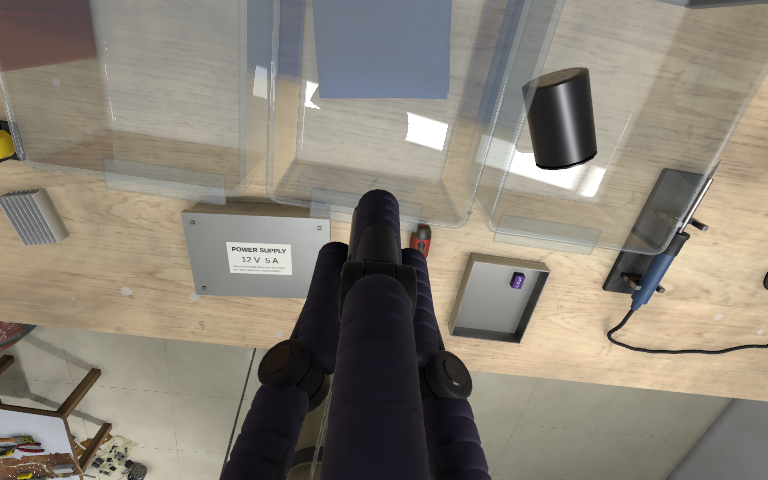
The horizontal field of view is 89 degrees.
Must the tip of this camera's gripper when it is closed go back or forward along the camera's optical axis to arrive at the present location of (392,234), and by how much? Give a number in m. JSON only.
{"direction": "back", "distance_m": 0.024}

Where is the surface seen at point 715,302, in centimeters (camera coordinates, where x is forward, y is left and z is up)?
(54.2, -46.2, -8.7)

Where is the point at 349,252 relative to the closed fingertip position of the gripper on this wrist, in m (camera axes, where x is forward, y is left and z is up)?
(-0.002, 0.008, 0.003)

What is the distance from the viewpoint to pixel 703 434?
1.95 m

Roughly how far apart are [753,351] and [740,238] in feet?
0.72

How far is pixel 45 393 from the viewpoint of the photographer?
1.69 meters

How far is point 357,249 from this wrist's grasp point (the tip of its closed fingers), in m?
0.03

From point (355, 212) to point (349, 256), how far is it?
25 millimetres

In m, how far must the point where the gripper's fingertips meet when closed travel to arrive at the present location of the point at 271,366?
0.05

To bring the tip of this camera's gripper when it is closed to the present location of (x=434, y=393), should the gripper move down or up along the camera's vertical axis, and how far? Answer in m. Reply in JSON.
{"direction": "down", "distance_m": 0.032}

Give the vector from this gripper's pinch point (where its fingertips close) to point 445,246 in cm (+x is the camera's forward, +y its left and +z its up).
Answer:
(35.7, -8.1, -0.1)

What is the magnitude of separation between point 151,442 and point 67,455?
0.42 metres

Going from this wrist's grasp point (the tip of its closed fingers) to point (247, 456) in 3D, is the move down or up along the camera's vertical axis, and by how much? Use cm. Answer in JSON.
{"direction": "down", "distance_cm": 4.0}

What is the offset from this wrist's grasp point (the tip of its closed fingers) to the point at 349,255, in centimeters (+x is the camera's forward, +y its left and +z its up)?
(-0.4, 0.8, 0.2)

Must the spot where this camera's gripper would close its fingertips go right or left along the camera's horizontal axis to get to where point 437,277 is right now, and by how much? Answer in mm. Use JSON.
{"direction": "right", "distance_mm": 74}

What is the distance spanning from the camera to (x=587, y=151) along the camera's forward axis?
0.19 meters

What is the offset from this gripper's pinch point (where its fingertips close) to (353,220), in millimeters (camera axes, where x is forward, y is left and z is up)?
(12, 8, 14)

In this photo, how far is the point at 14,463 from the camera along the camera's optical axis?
147.2 centimetres

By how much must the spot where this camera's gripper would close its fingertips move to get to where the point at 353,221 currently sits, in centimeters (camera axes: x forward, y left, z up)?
(1.1, 0.8, 1.4)

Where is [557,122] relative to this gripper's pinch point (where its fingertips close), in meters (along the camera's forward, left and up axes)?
(0.053, -0.085, 0.063)
